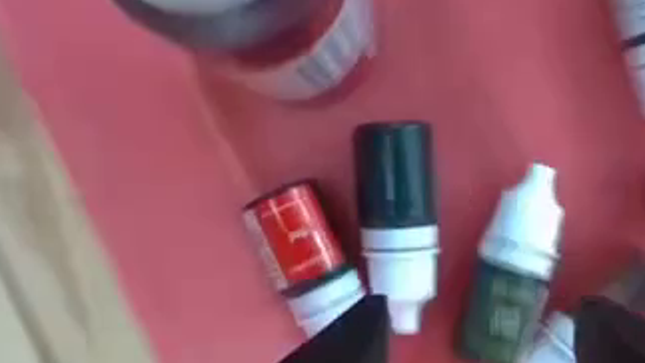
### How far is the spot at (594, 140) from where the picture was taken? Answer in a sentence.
It's roughly 15.5 cm from the lens.

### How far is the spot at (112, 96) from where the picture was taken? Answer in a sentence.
It's roughly 17.3 cm from the lens.

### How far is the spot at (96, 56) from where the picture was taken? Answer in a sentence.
It's roughly 17.4 cm from the lens.

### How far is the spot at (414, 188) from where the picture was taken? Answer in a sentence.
It's roughly 14.6 cm from the lens.

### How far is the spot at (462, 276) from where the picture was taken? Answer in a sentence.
It's roughly 16.0 cm from the lens.

